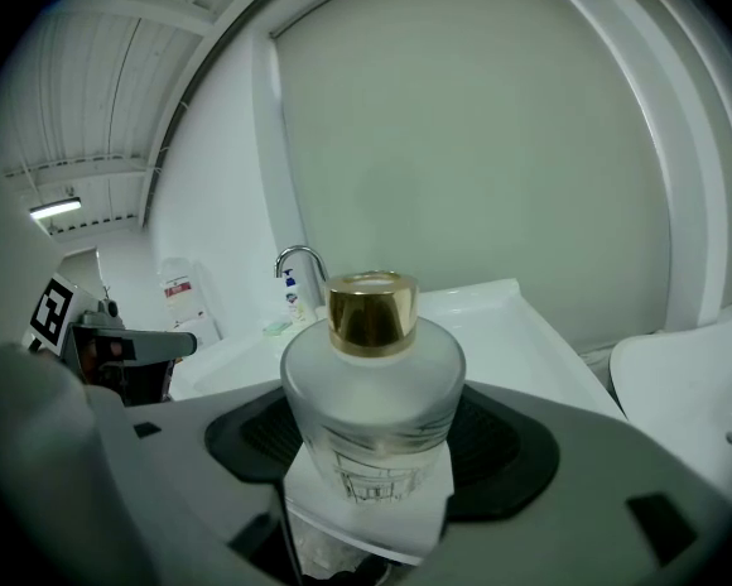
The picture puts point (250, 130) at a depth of 21 inches.
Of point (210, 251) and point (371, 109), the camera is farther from point (210, 251).
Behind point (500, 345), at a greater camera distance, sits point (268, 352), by 10 inches.
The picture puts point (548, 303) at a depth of 17 inches.
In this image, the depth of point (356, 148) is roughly 21 inches.
